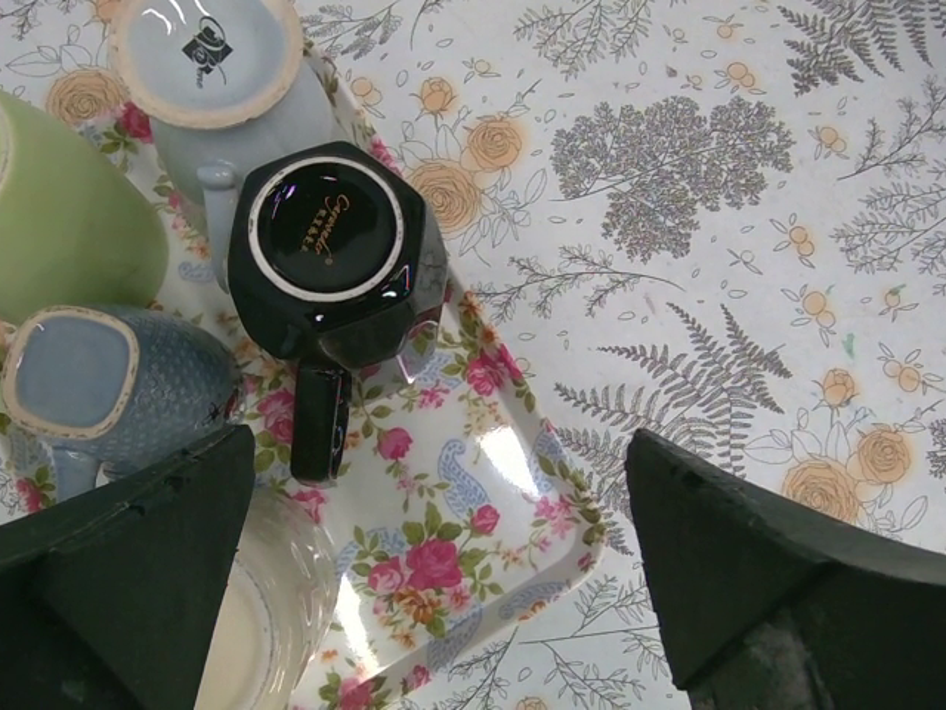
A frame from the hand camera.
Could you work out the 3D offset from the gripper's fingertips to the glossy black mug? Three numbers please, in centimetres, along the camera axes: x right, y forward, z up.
(-3.0, 4.4, 5.2)
